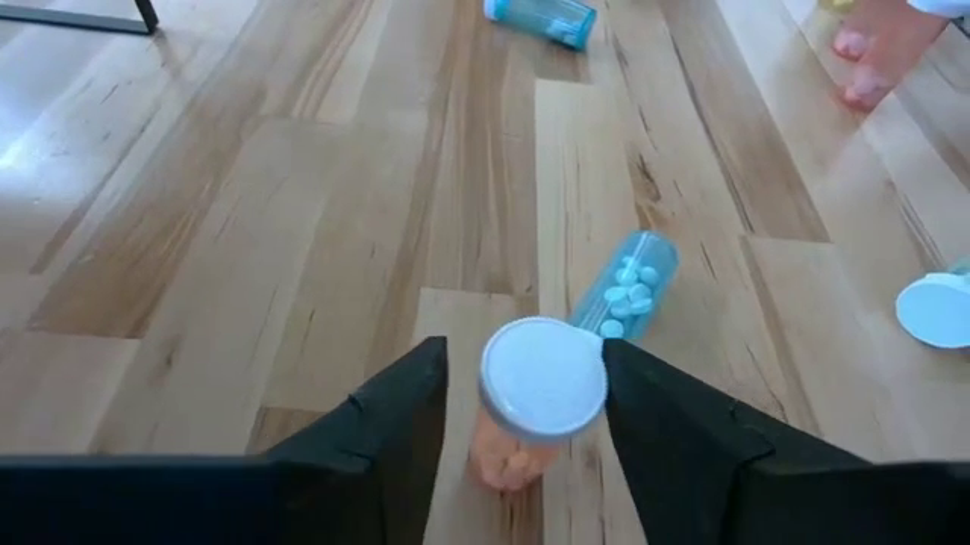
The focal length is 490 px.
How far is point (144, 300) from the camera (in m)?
0.168
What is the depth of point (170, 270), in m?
0.176
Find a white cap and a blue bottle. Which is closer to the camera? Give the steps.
White cap: pixel (543, 370), depth: about 10.1 cm
Blue bottle: pixel (614, 312), depth: about 17.1 cm
Comparison: 10.1 < 17.1
Closer: white cap
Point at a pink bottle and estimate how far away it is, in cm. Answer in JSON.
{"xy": [890, 29], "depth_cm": 25.5}
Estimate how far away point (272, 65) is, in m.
0.253
